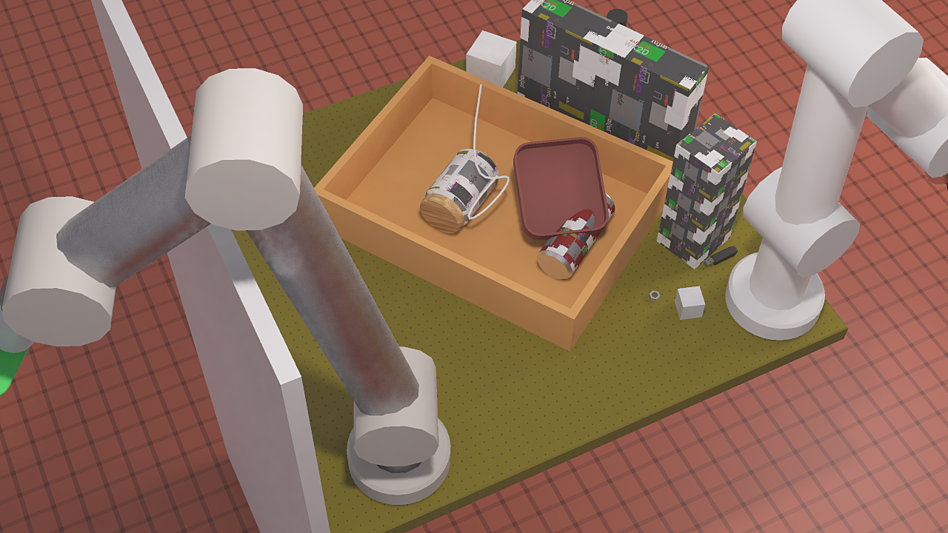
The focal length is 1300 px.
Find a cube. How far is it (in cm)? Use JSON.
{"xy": [689, 303], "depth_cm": 169.2}
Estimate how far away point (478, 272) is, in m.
1.661
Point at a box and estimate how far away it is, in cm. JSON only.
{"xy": [609, 75], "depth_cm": 176.7}
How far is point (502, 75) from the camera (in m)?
1.932
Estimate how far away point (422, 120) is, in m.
1.913
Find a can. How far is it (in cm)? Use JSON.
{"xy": [570, 246], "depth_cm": 171.5}
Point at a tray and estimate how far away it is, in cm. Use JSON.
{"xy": [559, 185], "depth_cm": 175.7}
